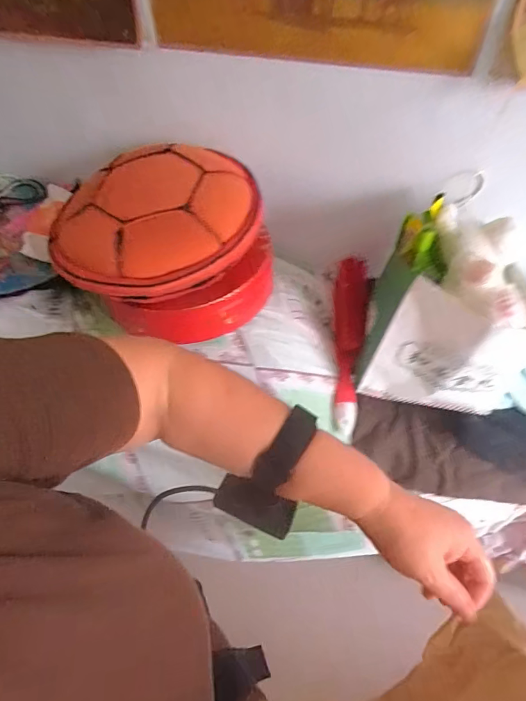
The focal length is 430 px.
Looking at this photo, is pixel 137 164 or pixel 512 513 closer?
pixel 137 164

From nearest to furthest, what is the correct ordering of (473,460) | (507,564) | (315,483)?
1. (315,483)
2. (473,460)
3. (507,564)

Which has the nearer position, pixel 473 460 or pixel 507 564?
pixel 473 460

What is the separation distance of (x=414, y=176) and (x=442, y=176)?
0.141ft

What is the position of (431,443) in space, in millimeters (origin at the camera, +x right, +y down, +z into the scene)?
(294, 162, 735)

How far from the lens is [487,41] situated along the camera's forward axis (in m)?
0.515

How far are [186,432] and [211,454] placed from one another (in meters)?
0.028

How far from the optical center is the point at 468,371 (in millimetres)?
589

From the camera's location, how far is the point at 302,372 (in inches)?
27.03

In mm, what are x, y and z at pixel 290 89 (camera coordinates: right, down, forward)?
(41, -385, 650)

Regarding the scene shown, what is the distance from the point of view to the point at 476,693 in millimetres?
457

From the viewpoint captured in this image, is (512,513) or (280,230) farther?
(280,230)

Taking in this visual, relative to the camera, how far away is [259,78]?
662mm

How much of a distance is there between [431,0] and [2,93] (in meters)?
0.858

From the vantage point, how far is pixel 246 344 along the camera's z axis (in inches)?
26.20

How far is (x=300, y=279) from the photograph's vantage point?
2.533 ft

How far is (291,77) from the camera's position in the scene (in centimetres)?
63.0

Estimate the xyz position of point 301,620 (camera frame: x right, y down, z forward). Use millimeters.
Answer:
(115, 806, 1245)

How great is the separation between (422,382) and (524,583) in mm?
773

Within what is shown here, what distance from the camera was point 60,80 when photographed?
34.18 inches

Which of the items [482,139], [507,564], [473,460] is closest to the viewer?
[482,139]

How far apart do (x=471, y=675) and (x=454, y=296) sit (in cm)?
46.0

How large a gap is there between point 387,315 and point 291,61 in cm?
37.7
